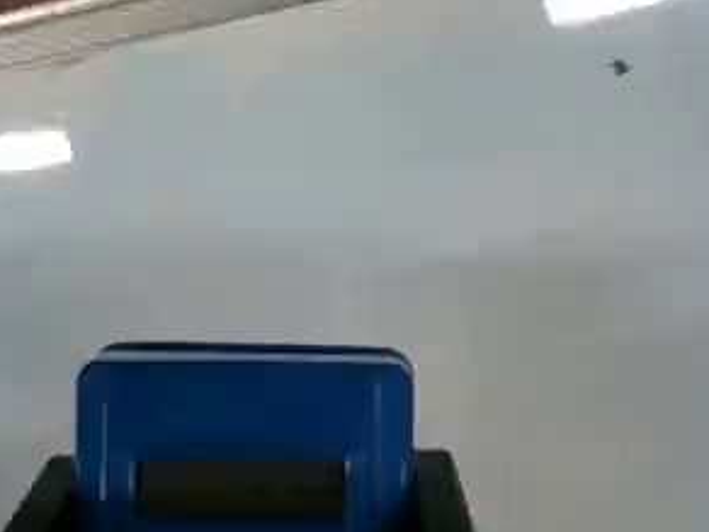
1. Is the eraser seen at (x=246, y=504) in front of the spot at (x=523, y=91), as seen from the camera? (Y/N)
Y.
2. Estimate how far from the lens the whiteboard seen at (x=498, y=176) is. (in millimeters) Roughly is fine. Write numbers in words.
Two hundred thirty-nine millimetres.
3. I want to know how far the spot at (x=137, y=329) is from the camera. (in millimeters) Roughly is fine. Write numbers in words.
Two hundred fifty-two millimetres.
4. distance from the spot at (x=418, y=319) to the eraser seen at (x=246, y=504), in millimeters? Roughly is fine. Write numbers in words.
One hundred eighteen millimetres.
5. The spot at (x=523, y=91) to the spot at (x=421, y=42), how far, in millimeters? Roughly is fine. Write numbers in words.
Twenty-eight millimetres.
